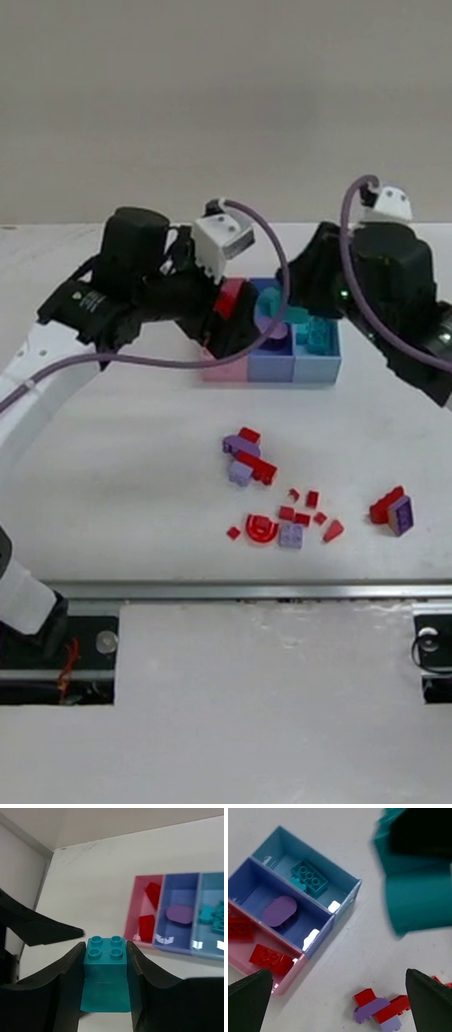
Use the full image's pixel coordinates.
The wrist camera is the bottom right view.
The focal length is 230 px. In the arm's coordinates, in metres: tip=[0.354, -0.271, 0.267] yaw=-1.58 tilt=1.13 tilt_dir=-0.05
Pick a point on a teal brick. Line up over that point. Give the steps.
Teal brick: at (308, 876)
Where the gripper would land: (331, 993)
Error right in the picture ≈ -0.045 m
Error up in the picture ≈ 0.210 m
Picture right, in the arm's axes = (cos(yaw), sin(yaw)) = (cos(-1.58), sin(-1.58)) = (-0.009, -1.000)
Picture up, in the arm's axes = (-sin(yaw), cos(yaw)) = (1.000, -0.009)
Move = error right × picture right + error up × picture up = -0.045 × (-0.009, -1.000) + 0.210 × (1.000, -0.009) = (0.210, 0.043) m
Target = tip + move = (0.354, -0.271) + (0.210, 0.043) = (0.564, -0.228) m
Distance to move = √(0.210² + 0.043²) = 0.214 m
Lined up to begin with (within 0.02 m)? 0.214 ≥ 0.02, so no
